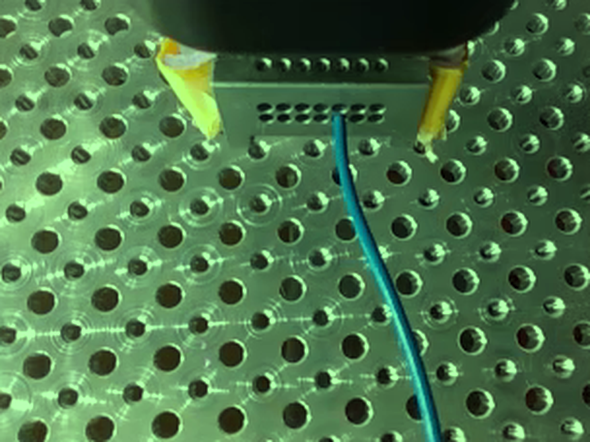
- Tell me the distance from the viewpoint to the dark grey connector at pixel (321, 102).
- Roughly 11.4 centimetres
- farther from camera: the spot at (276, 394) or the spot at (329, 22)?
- The spot at (276, 394)
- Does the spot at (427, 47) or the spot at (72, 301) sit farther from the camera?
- The spot at (72, 301)
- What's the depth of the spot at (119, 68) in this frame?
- Roughly 21.6 centimetres
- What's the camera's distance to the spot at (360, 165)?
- Roughly 20.9 centimetres
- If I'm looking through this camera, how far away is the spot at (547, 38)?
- Roughly 22.3 centimetres
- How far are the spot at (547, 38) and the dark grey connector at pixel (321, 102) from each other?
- Roughly 15.2 centimetres
